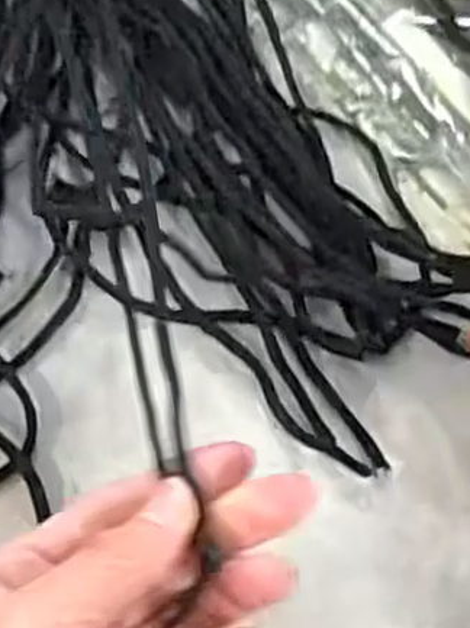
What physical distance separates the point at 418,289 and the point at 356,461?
2.53 inches

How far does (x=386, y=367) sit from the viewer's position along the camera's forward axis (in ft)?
1.156

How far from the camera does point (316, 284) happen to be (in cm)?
36.0

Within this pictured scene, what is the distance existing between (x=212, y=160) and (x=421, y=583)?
162 mm

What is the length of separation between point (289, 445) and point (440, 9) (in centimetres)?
17.3

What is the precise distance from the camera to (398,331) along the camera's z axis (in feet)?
1.165

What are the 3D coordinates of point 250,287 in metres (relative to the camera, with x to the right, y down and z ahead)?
(0.005, -0.009, 0.360)

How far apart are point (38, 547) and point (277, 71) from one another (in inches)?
7.97

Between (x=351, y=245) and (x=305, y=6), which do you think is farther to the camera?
(x=305, y=6)

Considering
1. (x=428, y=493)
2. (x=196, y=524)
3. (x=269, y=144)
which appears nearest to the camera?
(x=196, y=524)

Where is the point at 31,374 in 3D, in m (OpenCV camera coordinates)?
(-0.068, 0.020, 0.355)

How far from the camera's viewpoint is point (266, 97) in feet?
1.258

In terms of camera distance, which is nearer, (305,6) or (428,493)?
(428,493)

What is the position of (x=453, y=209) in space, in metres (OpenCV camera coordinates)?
(0.079, -0.038, 0.378)

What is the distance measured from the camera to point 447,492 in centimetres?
33.6

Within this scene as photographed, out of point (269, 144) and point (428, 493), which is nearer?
point (428, 493)

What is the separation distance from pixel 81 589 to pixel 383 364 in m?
0.143

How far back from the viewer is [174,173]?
1.234 ft

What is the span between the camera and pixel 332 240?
36.6 centimetres

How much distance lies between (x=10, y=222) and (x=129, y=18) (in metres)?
0.094

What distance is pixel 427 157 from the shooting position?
1.263 ft

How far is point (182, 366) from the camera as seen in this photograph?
0.354 meters

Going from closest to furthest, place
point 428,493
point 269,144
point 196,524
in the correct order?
point 196,524, point 428,493, point 269,144
